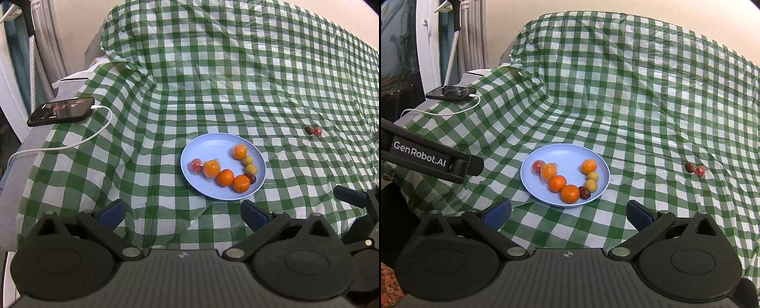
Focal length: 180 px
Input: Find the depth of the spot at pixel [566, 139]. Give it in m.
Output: 0.536 m
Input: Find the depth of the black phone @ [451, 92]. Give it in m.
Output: 0.383 m
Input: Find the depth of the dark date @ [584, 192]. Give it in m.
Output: 0.352 m
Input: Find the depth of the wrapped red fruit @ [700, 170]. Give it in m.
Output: 0.417 m
